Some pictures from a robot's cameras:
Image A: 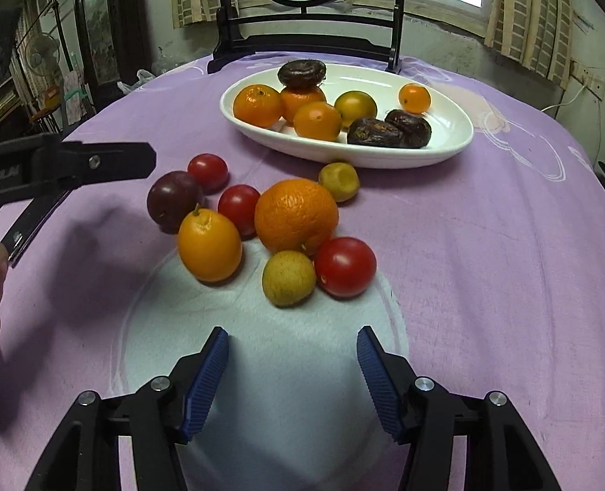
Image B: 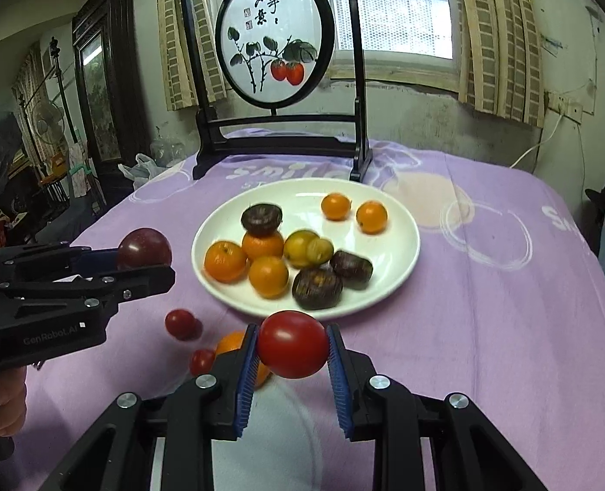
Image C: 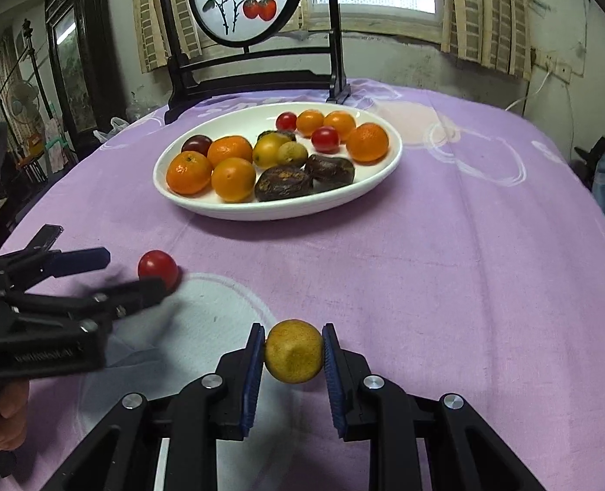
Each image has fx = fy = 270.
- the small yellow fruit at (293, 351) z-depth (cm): 10.0
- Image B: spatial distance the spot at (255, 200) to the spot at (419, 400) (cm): 35.0
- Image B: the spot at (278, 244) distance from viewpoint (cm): 27.5
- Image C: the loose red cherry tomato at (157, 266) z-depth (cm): 15.9
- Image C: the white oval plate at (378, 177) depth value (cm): 18.8
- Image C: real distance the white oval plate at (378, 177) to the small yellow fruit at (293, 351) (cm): 14.1
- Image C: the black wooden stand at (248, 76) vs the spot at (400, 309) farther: black wooden stand at (248, 76)
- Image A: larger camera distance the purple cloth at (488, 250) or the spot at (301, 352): purple cloth at (488, 250)
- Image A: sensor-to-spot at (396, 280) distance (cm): 14.2
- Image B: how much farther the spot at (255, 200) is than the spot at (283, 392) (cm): 19.7
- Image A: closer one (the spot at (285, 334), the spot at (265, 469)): spot at (265, 469)
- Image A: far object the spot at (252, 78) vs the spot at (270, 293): spot at (252, 78)
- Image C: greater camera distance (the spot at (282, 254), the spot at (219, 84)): spot at (219, 84)
